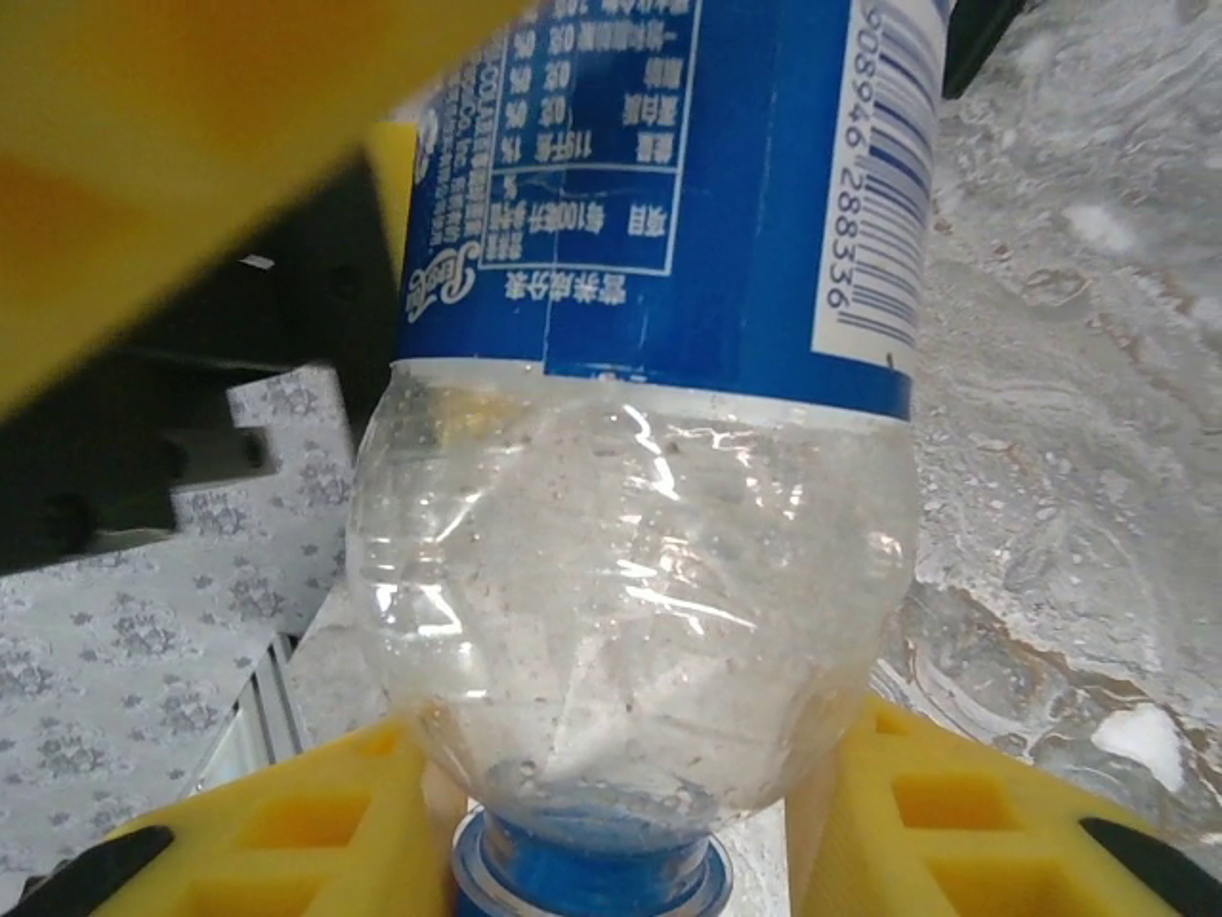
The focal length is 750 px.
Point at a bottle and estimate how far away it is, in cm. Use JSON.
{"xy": [634, 524], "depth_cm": 6.8}
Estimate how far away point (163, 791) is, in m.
0.645
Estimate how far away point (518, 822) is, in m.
0.074
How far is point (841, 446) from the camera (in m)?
0.075
